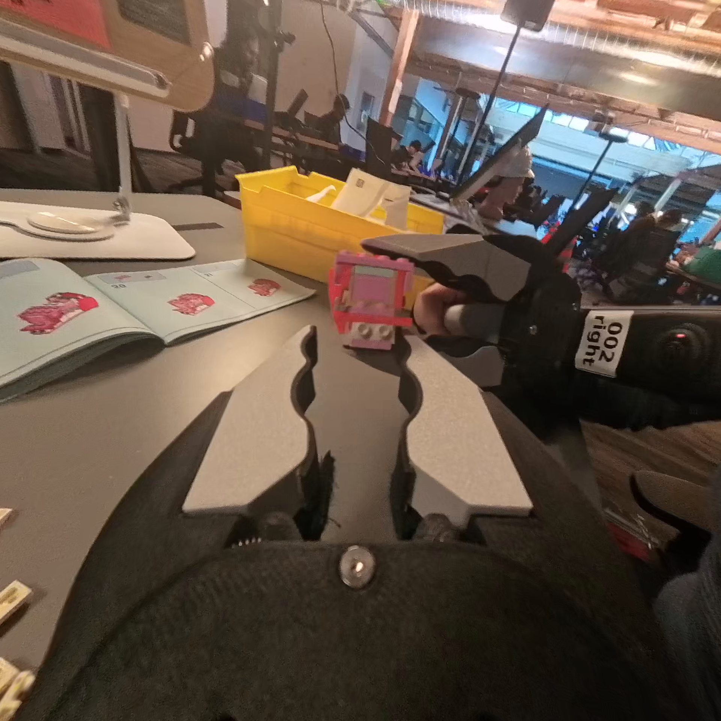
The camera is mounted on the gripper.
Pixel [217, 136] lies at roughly 207 centimetres from the camera.
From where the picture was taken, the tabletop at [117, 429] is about 18 centimetres away.
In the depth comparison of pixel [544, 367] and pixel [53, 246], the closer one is pixel [544, 367].
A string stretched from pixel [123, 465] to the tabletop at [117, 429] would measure 3 centimetres.
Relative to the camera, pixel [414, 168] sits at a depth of 477 centimetres.
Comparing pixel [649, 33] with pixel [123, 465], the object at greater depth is pixel [649, 33].
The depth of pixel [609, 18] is 371 centimetres.
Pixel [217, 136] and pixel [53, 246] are 235 centimetres apart.
